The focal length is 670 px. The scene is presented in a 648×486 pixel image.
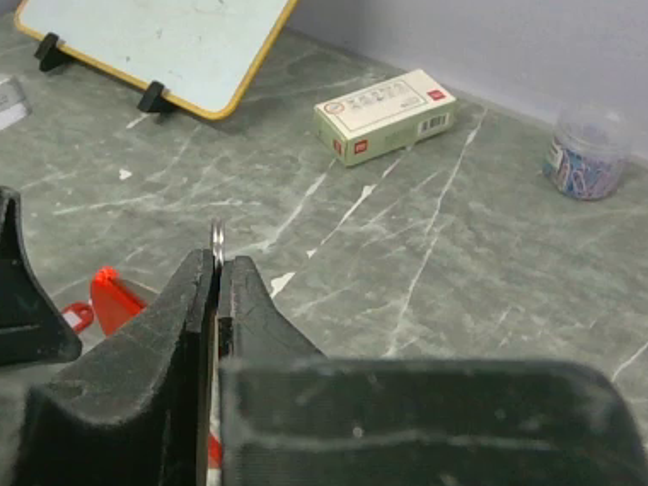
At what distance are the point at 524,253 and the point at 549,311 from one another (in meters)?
0.05

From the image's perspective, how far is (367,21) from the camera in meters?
0.69

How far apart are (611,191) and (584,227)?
0.159ft

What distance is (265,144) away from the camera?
59.6 cm

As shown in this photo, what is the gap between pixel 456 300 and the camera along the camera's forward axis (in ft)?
1.61

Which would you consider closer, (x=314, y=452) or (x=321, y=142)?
(x=314, y=452)

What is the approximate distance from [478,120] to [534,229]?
13.8 cm

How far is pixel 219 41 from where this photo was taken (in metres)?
0.59

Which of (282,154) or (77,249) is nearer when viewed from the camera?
(77,249)

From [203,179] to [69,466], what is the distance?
1.752 feet

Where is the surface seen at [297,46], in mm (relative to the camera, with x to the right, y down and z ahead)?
(-28, -211, 710)

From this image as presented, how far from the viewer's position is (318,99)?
0.64 metres

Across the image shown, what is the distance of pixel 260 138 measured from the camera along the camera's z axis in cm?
60.1

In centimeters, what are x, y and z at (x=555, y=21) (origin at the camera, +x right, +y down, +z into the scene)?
(20.0, -19.3, 59.1)

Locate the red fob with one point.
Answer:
(81, 316)

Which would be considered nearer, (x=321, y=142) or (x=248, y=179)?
(x=248, y=179)

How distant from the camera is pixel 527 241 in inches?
20.96

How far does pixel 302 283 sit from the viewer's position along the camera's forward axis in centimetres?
49.3
